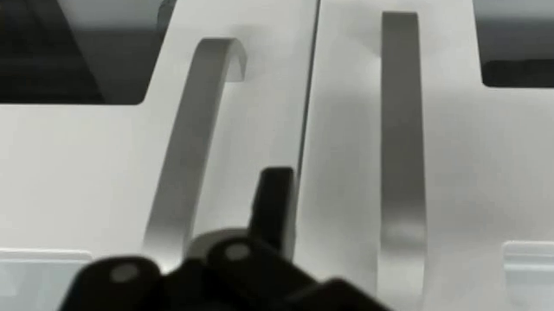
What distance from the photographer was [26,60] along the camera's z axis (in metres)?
0.51

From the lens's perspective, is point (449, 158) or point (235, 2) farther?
point (235, 2)

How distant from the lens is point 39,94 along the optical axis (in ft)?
1.78

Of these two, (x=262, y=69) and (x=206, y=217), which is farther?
(x=262, y=69)

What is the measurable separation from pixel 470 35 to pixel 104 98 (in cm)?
40.7

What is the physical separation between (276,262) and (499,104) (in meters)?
0.14

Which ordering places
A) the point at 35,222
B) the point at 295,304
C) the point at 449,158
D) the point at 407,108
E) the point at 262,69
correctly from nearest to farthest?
1. the point at 295,304
2. the point at 407,108
3. the point at 449,158
4. the point at 35,222
5. the point at 262,69

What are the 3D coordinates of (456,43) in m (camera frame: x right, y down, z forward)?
(0.071, -0.045, 0.245)

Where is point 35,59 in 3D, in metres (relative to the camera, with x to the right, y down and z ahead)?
(-0.184, -0.075, 0.511)

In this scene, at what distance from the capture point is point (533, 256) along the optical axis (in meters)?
0.20

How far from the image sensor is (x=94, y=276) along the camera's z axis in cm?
10.9

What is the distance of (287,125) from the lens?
0.24 m

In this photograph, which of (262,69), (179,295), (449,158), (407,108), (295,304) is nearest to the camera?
(295,304)

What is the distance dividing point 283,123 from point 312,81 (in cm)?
2.0

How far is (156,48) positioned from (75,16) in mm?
64

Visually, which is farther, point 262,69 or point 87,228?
point 262,69

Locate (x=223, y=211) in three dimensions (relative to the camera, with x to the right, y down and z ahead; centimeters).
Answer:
(-1.8, 1.9, 22.0)

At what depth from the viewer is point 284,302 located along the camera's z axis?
9.5 centimetres

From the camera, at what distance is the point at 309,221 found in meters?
0.21

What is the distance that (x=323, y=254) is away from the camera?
200mm

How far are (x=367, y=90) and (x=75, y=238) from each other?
4.54 inches

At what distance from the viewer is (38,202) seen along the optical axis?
0.24m

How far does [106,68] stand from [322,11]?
0.33 m
